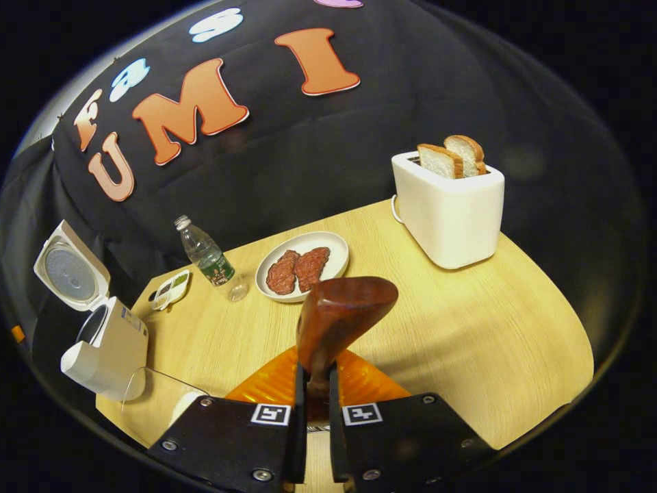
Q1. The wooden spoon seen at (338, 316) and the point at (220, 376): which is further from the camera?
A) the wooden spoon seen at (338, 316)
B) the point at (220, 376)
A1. B) the point at (220, 376)

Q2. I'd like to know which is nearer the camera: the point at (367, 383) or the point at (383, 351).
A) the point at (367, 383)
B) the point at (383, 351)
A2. A) the point at (367, 383)

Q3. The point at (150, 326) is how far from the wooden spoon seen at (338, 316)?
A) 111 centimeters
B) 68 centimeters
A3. B) 68 centimeters

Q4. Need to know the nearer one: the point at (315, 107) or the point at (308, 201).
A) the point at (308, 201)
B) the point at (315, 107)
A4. B) the point at (315, 107)

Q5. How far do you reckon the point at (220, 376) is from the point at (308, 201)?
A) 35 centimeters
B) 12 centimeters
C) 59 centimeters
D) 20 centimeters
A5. C) 59 centimeters

